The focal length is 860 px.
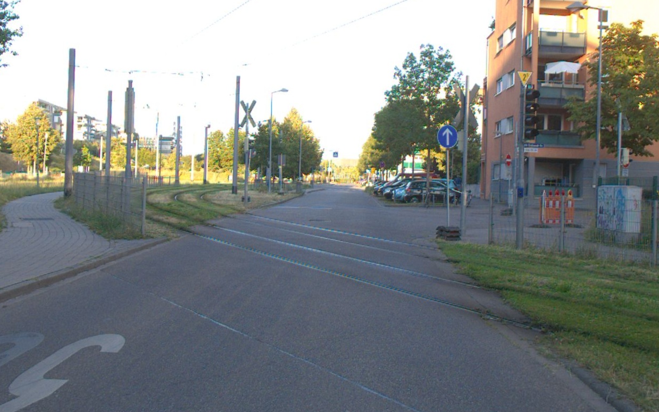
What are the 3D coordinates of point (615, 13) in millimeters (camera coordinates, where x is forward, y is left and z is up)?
(49206, -16232, 10438)

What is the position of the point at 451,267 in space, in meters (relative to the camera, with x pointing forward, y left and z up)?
(15.25, -2.14, -1.03)

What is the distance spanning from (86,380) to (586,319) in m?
5.57

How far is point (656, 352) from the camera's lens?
764 cm

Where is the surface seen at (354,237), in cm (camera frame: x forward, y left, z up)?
(2174, -63, -77)

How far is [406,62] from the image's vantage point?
50.7m

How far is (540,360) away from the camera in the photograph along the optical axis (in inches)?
293

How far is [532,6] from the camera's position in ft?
167

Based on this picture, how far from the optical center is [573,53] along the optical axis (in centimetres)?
4979

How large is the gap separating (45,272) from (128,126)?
439 inches

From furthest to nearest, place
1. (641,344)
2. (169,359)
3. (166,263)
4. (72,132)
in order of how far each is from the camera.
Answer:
(72,132), (166,263), (641,344), (169,359)

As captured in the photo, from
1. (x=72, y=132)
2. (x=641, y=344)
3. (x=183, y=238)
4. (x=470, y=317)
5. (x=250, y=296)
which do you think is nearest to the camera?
(x=641, y=344)

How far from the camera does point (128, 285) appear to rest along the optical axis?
11.7m

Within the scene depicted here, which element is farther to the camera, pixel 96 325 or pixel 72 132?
pixel 72 132

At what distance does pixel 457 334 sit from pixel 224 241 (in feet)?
37.6

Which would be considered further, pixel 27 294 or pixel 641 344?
pixel 27 294

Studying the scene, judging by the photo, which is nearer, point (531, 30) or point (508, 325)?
point (508, 325)

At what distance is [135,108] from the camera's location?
22.8 metres

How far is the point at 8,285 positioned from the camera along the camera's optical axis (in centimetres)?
1069

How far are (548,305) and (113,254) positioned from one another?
25.7 ft

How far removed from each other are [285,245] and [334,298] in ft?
26.5

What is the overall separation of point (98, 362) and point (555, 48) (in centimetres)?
4535

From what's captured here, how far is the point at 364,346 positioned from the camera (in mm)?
7817
